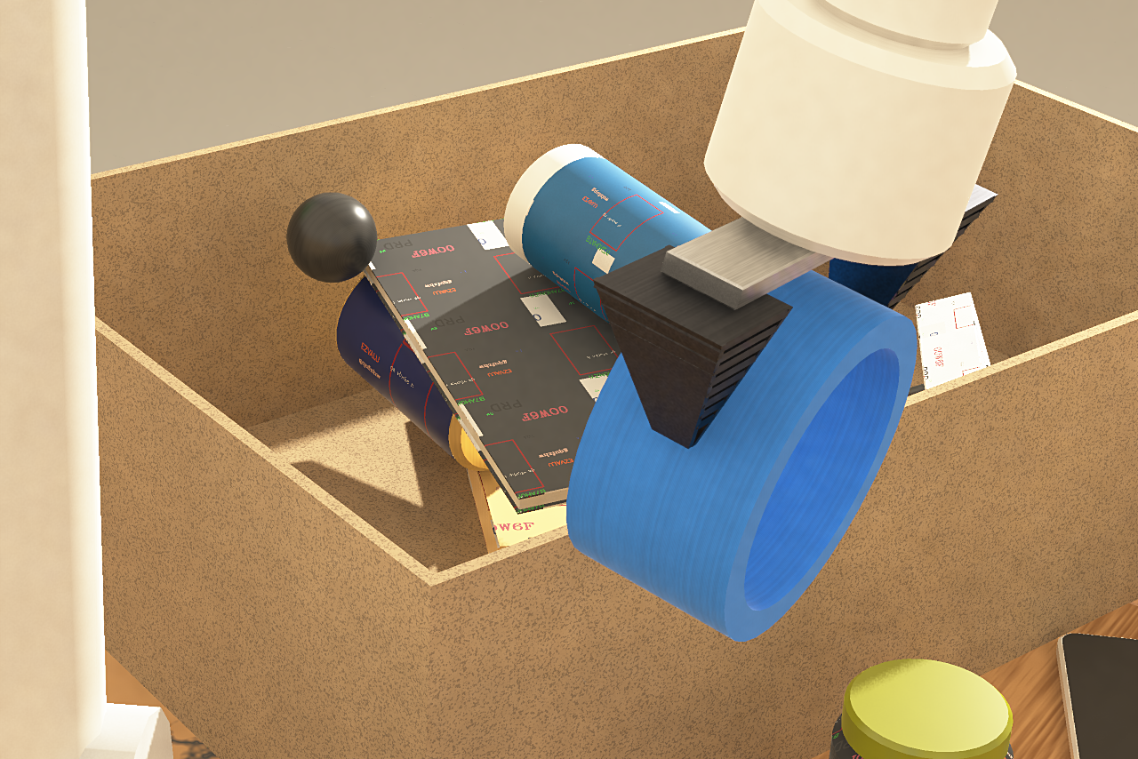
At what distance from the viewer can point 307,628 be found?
0.90 meters

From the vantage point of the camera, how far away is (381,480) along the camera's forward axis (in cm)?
121.1

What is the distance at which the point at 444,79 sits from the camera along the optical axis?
13.102ft

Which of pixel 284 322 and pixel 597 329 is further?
pixel 284 322

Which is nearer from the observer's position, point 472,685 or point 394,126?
point 472,685

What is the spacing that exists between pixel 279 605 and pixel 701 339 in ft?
1.48

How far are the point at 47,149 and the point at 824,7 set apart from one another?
0.837 ft

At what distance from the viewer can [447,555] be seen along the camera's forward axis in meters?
1.15

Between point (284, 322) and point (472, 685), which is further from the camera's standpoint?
point (284, 322)

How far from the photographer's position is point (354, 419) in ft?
4.16

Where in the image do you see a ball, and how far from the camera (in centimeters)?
(332,237), 114.7 centimeters

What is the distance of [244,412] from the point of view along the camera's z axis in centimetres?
124.8

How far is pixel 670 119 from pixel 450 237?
0.733 ft

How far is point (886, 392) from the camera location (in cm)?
61.0

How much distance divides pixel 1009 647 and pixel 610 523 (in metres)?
0.56

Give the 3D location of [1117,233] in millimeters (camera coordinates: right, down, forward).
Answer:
(311, -83, 1291)

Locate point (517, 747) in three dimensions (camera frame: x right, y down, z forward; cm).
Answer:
(-2.0, 14.3, 88.3)

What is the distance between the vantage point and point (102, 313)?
116.2 centimetres
